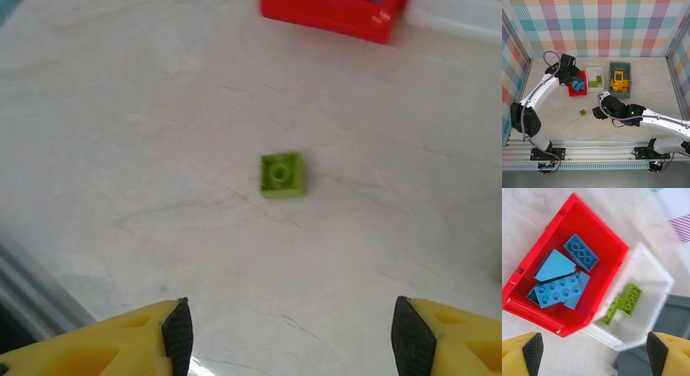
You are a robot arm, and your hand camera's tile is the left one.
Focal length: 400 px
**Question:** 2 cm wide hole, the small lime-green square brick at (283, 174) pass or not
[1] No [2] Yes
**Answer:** 1

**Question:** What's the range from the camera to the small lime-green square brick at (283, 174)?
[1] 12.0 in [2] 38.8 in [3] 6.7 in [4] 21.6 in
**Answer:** 1

